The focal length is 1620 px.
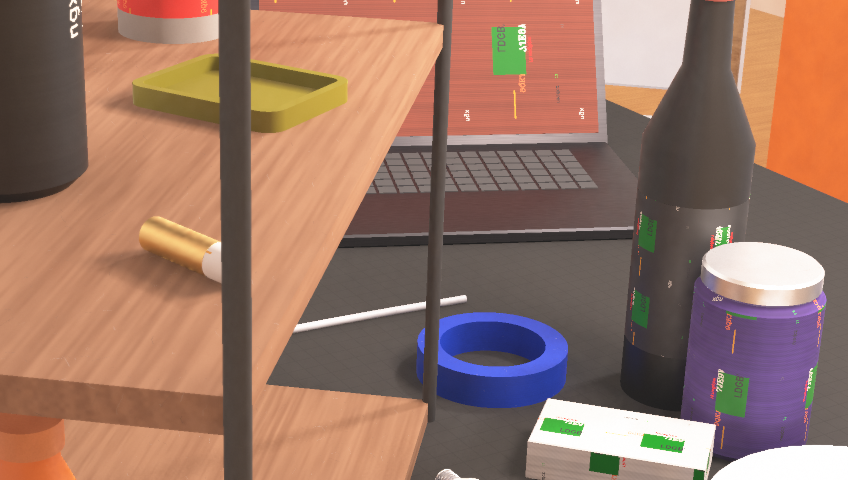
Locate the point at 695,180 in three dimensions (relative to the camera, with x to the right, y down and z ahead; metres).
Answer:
(0.178, -0.039, 1.059)

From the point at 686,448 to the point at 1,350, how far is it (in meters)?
0.57

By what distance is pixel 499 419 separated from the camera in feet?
3.61

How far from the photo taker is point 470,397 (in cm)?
111.7

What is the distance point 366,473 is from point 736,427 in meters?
0.24

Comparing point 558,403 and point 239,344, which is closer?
point 239,344

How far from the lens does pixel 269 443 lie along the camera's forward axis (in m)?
1.03

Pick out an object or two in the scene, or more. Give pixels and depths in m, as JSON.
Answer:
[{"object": "jar", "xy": [754, 347], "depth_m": 1.020}]

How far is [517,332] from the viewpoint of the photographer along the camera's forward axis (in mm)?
1190

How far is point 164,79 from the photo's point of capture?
83.5cm

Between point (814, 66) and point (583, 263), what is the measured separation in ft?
6.03

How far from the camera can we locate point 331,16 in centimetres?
100.3

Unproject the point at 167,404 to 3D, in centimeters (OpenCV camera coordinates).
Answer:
(-8.4, 5.4, 52.9)

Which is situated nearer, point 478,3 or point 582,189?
point 582,189

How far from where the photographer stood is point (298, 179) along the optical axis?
722mm

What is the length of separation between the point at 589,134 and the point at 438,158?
636mm

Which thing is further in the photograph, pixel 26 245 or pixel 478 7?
pixel 478 7

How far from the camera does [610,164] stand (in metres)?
1.57
